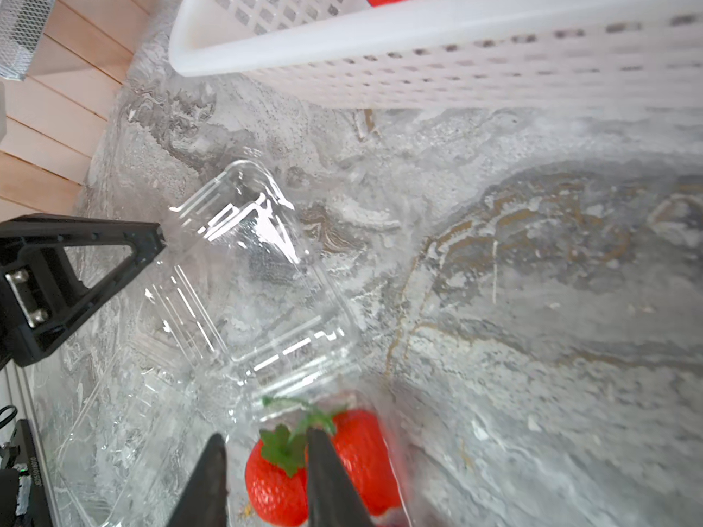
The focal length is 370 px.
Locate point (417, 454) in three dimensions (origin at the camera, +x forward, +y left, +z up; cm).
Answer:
(17.8, -2.7, -8.0)

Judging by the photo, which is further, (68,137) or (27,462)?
(68,137)

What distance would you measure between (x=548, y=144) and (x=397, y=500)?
0.526ft

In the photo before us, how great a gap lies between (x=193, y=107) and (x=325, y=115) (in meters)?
0.203

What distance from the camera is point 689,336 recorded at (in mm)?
148

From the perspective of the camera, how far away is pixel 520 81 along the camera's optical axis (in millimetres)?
154

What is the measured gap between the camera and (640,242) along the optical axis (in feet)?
0.523

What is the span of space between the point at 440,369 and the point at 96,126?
0.661 m

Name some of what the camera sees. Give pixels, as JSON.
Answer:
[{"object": "open clear container", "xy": [254, 286]}]

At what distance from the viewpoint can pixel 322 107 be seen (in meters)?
0.247

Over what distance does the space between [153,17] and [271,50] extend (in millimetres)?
569

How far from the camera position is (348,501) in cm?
7.0

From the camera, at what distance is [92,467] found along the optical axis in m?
0.312

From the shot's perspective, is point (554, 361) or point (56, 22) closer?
point (554, 361)

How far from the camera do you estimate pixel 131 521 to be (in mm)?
265

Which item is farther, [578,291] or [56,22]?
[56,22]

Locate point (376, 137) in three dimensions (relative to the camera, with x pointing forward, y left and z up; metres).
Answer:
(0.232, -0.013, 0.073)

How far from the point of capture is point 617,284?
16.0 centimetres
